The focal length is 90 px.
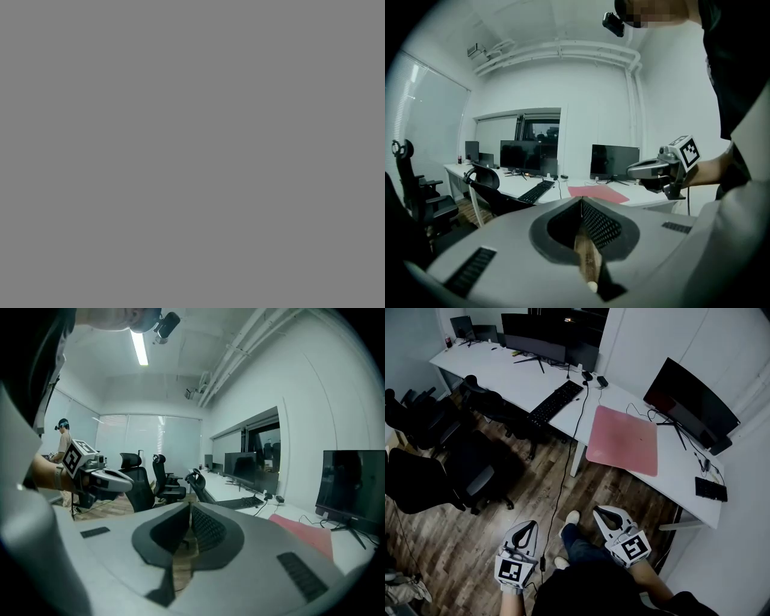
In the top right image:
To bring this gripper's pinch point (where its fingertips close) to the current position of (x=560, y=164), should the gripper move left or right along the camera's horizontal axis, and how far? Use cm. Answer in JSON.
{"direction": "left", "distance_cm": 27.6}

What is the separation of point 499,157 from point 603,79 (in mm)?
2386

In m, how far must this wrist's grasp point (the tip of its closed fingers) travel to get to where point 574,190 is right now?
0.783

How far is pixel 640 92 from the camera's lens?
120.3 cm

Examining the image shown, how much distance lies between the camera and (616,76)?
4.227ft

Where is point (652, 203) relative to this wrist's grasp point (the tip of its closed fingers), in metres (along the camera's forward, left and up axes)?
(0.465, -0.595, -0.355)

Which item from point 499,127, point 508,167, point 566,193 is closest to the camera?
point 566,193

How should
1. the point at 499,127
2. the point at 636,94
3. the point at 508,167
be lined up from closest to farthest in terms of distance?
the point at 508,167
the point at 636,94
the point at 499,127

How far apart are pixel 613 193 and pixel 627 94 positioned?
5.088ft

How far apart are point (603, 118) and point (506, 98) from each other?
181.8cm

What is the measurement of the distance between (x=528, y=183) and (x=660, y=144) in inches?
66.81

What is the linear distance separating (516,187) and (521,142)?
1.819 ft

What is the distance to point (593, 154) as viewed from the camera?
1070 mm

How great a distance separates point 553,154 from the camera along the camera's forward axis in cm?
152.3

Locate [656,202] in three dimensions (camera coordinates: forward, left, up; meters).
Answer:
(0.574, -0.652, -0.413)

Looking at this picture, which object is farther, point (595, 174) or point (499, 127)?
point (499, 127)

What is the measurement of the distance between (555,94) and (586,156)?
1.106m

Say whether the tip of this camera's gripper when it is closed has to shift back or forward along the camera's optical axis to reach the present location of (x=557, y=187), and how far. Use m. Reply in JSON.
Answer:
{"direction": "forward", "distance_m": 0.761}

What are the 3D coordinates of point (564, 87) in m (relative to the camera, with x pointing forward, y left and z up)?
(1.290, 0.249, 1.072)

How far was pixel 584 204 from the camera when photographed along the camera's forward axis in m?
0.098

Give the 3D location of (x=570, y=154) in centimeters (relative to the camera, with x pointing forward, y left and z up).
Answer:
(128.7, 12.2, -1.1)

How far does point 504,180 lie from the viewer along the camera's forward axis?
831 millimetres

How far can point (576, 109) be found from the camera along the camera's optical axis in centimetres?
128.9

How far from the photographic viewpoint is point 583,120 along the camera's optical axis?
1288mm

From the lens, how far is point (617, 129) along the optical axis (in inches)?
50.60

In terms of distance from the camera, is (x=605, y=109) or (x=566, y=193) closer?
(x=566, y=193)

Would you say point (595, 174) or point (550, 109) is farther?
point (550, 109)
